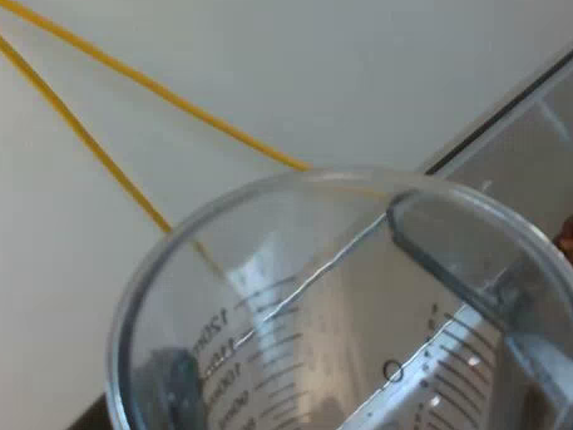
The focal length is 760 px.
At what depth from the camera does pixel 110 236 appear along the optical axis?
3.113 feet

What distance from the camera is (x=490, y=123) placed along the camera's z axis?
0.21 metres

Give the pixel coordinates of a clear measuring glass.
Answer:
(351, 337)

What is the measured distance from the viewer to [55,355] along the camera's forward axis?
98.0 cm

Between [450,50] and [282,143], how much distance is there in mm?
278

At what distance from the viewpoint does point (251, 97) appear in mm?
964

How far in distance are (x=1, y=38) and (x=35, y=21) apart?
38mm

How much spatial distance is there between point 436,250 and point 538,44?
1.12 meters

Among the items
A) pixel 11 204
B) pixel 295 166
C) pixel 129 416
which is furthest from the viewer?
pixel 295 166

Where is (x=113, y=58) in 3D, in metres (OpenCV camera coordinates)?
(-0.193, -0.175, 0.869)

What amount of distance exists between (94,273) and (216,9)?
0.35 metres

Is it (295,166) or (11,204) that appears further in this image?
(295,166)

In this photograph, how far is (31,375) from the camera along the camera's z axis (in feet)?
3.21

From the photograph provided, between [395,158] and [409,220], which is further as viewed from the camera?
[395,158]

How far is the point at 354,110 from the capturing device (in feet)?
3.41

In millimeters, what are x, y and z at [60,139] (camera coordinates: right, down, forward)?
(-253, -84, 876)

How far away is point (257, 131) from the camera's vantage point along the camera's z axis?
3.236 ft

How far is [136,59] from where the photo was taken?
0.88 m
